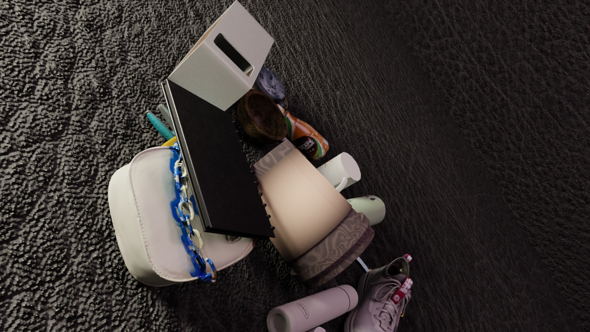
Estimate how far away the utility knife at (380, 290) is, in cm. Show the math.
Edges: (397, 257), (397, 326)
Real size across the view ~ 16.1 cm
Size in pixels = 326 - 257 = 69 px
Focal length ~ 420 px
Distance = focal length * real size / size in pixels = 420 * 16.1 / 69 = 98.0 cm
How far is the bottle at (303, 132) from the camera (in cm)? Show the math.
Edges: (277, 104), (327, 151)
Real size across the view ~ 16.1 cm
Size in pixels = sqrt((327 - 277)**2 + (151 - 104)**2) = 69 px
Distance = focal length * real size / size in pixels = 420 * 16.1 / 69 = 98.0 cm
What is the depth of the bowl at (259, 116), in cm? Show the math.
Edges: (248, 91), (280, 140)
Real size across the view ~ 12.4 cm
Size in pixels = sqrt((280 - 248)**2 + (140 - 91)**2) = 59 px
Distance = focal length * real size / size in pixels = 420 * 12.4 / 59 = 88.3 cm
